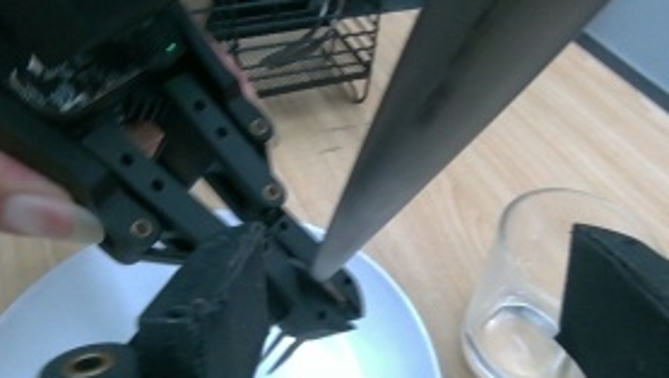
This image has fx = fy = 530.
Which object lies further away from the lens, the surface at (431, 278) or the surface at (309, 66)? the surface at (309, 66)
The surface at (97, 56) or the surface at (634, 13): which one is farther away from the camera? the surface at (634, 13)
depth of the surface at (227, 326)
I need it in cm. around 7.6 centimetres
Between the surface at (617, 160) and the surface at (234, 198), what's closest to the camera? the surface at (234, 198)
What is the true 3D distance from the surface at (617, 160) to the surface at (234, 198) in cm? around 33.4 centimetres
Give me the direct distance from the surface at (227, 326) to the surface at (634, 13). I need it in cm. around 177.7 centimetres
